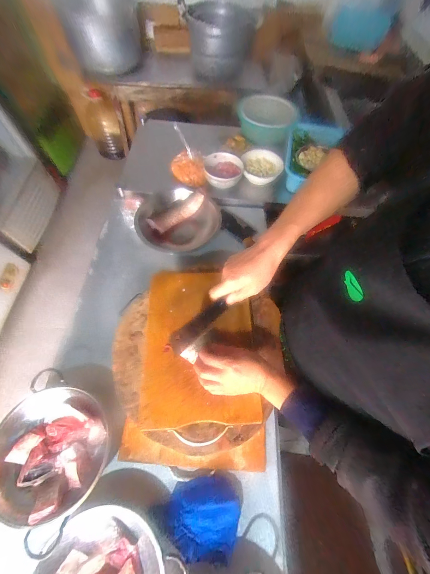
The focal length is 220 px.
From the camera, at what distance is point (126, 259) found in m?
0.72

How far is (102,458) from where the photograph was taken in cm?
48.6

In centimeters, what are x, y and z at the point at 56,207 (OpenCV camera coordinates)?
(-112.6, -56.2, 154.3)

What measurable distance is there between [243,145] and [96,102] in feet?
2.95

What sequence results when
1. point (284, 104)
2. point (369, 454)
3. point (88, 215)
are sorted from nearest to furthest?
1. point (369, 454)
2. point (284, 104)
3. point (88, 215)

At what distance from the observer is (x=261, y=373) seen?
41.8 cm

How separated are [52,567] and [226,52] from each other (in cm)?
193.5

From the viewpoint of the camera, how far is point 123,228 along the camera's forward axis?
0.72 metres

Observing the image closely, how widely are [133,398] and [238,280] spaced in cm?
33.1

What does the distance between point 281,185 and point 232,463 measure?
34.99 inches

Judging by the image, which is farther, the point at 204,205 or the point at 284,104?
the point at 284,104

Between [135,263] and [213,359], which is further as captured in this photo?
[135,263]

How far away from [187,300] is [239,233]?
0.40 m

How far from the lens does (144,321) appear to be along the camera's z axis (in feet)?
1.75

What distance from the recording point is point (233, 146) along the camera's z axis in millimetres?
940

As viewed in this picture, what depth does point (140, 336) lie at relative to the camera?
51.4 centimetres

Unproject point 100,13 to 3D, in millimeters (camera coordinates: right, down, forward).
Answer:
(-430, -1024, 814)

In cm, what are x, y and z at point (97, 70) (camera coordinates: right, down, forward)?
(-51.1, -94.4, 95.0)

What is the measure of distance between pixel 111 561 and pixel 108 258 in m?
0.69

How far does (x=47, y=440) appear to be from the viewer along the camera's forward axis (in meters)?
0.48

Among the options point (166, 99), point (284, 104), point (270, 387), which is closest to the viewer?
point (270, 387)

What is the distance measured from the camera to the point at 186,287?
55.5cm

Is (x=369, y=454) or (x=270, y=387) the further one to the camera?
(x=270, y=387)
